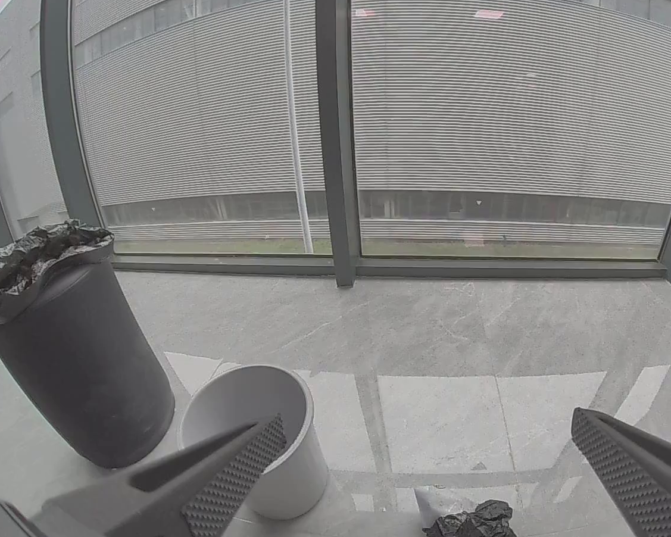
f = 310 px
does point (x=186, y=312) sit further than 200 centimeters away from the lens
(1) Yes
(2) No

(2)

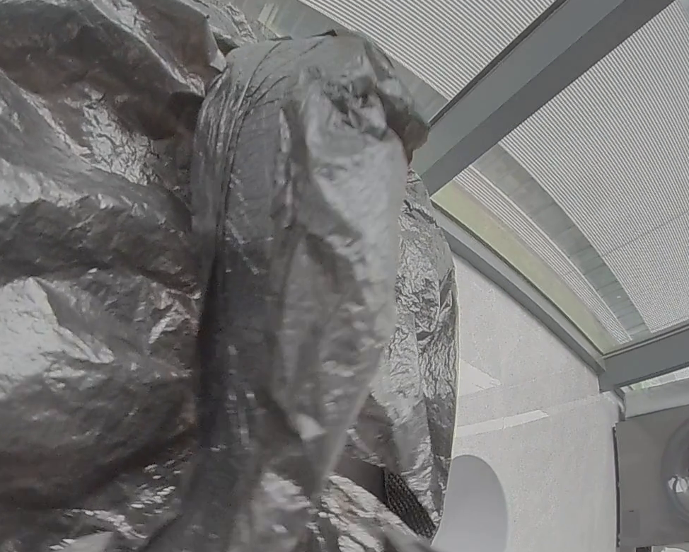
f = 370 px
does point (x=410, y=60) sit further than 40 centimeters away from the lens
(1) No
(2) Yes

(2)

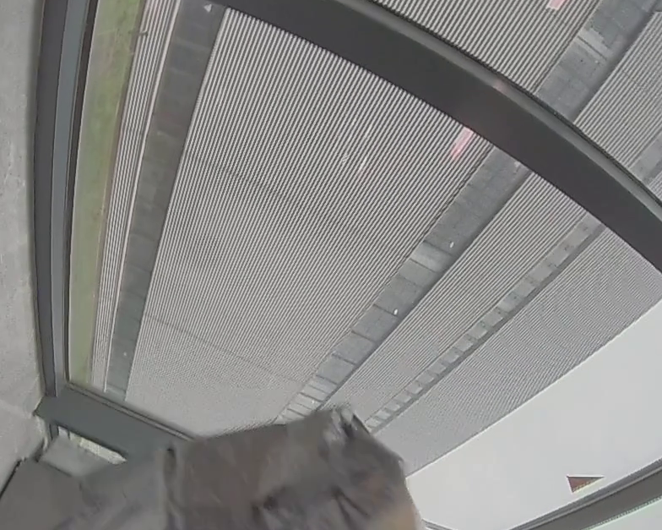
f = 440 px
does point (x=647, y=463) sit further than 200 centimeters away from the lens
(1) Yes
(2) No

(2)

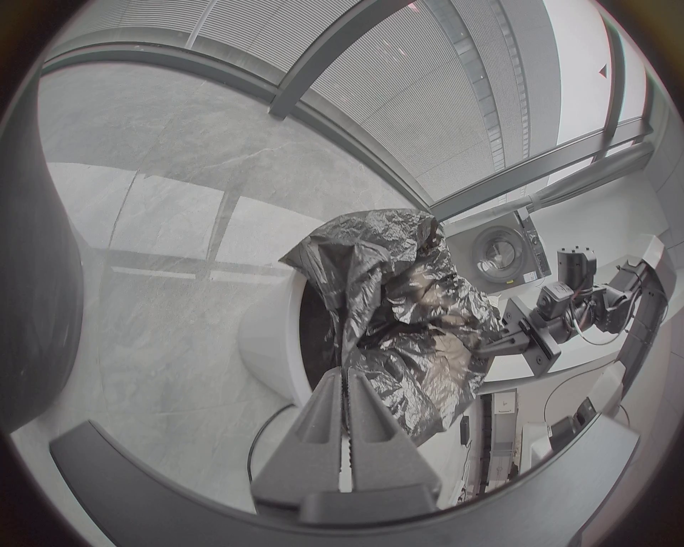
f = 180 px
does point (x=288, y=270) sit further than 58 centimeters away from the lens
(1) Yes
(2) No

(2)

